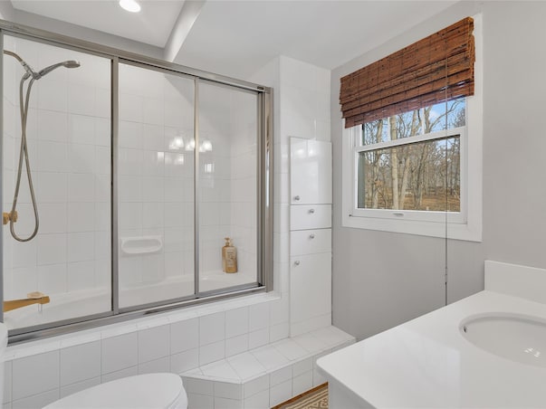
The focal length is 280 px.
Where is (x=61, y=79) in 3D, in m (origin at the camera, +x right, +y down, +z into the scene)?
(-1.46, -0.87, 1.91)

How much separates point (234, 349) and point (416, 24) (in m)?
2.30

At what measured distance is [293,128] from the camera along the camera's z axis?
208 centimetres

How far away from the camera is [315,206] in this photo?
214 cm

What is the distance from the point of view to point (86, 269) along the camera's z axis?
6.82 ft

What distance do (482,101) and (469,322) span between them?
3.48 ft

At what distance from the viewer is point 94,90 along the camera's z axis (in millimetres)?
1949

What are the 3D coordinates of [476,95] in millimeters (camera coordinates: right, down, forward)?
(1019, -546, 1379)

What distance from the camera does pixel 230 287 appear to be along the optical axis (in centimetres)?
198

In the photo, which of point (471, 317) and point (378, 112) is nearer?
point (471, 317)

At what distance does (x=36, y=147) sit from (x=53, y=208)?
41 centimetres

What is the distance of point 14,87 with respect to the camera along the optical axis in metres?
1.53

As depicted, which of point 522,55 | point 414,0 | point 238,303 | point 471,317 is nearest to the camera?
point 471,317

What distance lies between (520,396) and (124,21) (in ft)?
8.96

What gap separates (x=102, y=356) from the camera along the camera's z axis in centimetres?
137

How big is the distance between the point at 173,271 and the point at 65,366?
110cm

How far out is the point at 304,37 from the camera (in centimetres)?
180

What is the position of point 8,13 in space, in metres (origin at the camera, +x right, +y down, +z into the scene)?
(-1.67, -1.21, 1.75)

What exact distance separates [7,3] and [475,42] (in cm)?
273

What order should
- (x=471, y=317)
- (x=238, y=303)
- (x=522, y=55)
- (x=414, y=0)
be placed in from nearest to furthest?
(x=471, y=317)
(x=522, y=55)
(x=414, y=0)
(x=238, y=303)

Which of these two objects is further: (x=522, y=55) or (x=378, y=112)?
(x=378, y=112)

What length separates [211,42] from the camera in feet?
6.15

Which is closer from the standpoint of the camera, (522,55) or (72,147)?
(522,55)
